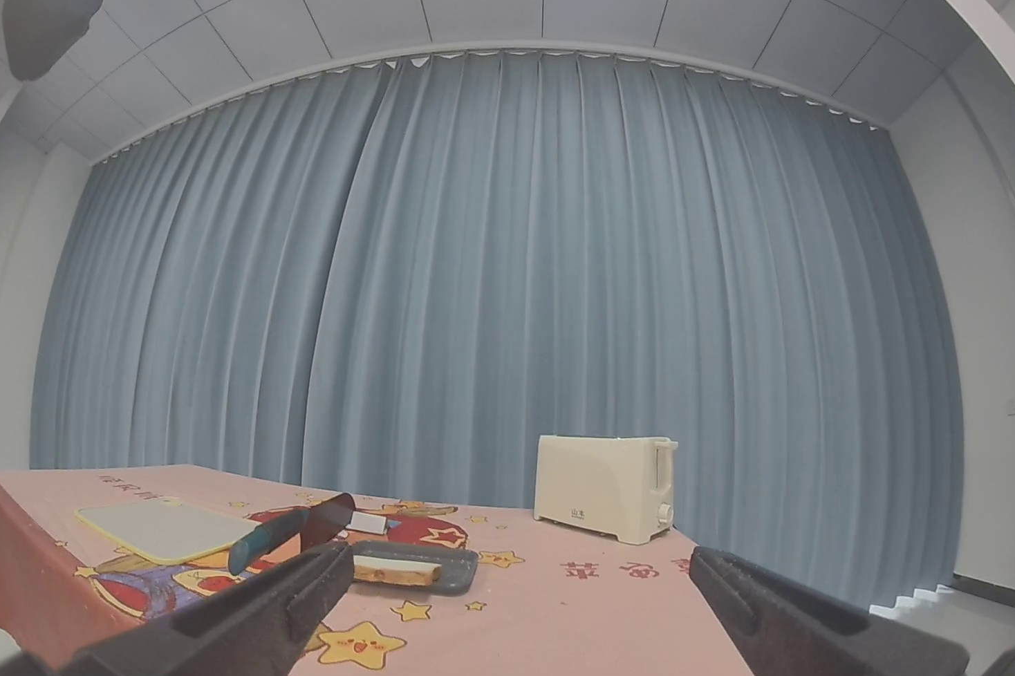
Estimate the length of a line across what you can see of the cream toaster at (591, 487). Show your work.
Physical size ≈ 23.5 cm
Edge pixels: (535, 485), (672, 492)
Size in pixels = √((672 − 535)² + (492 − 485)²) = 137 px
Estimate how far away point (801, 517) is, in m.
1.160
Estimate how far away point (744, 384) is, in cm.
123.5
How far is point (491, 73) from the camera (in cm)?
150.2
